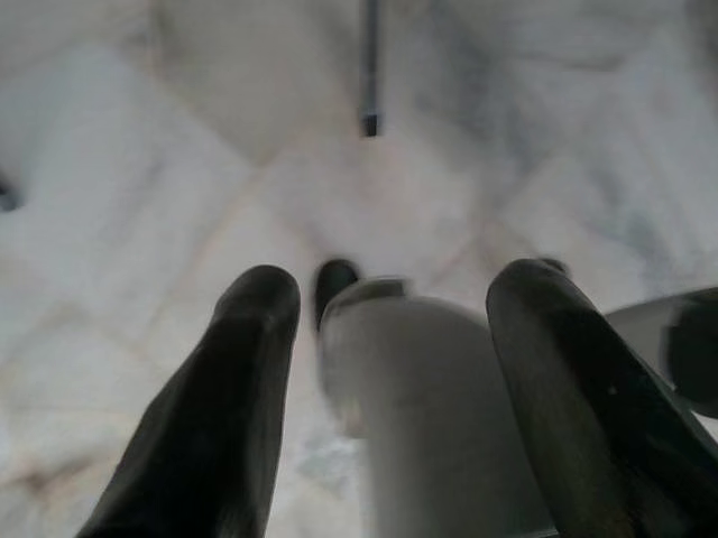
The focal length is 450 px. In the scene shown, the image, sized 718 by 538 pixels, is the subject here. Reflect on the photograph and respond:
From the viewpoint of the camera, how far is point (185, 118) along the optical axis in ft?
1.852

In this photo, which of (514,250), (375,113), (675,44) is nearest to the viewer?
(375,113)

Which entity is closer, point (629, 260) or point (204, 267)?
point (204, 267)

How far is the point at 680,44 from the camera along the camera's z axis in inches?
31.33

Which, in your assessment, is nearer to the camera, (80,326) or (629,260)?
(80,326)

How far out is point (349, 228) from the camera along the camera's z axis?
0.604 m

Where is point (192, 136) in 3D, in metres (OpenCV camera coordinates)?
(-0.211, -0.172, 0.568)

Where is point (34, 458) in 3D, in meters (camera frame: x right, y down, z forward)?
(-0.425, 0.245, 0.586)

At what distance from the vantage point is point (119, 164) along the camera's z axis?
561 millimetres

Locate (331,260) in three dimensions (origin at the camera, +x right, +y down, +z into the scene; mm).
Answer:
(-38, -15, 606)

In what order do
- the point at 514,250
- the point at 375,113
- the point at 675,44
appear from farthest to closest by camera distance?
the point at 675,44 > the point at 514,250 > the point at 375,113

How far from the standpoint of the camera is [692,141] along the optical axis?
728 mm

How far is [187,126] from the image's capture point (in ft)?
1.856

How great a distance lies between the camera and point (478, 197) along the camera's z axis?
0.623 metres

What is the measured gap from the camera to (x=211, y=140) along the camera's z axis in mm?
571

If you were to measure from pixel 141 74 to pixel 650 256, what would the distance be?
2.461ft

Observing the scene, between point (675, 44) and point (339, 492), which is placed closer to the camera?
point (339, 492)

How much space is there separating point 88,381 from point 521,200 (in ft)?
2.074

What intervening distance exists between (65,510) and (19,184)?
429mm

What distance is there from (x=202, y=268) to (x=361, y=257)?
0.209 meters

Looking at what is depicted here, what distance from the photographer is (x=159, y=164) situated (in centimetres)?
56.7

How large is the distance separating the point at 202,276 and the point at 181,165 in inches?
5.66

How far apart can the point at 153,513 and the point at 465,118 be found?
617mm
